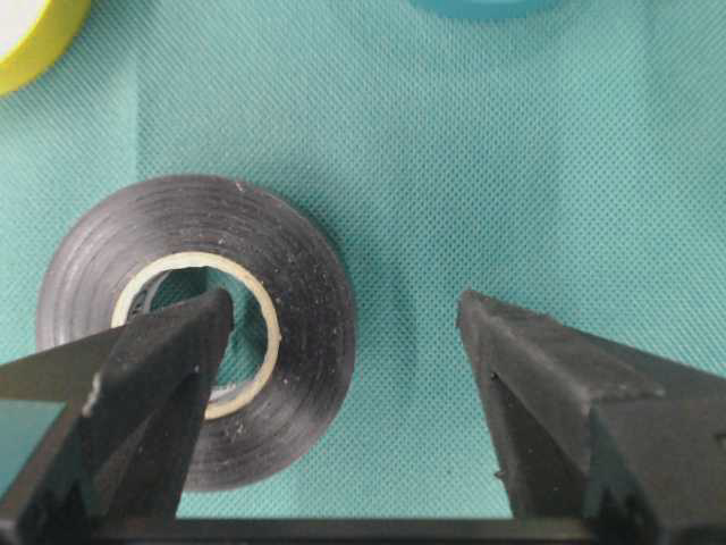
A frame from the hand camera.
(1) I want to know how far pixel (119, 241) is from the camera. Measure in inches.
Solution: Around 6.2 inches
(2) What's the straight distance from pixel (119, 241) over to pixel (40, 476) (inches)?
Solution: Around 3.4 inches
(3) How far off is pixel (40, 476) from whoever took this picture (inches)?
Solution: Around 3.1 inches
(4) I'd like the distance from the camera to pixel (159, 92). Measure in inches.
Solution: Around 6.8 inches
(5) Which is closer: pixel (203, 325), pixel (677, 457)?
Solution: Pixel (677, 457)
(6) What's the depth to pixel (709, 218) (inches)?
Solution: Around 6.8 inches
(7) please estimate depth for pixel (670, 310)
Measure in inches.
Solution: Around 6.9 inches
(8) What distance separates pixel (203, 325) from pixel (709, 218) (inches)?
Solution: Around 4.7 inches
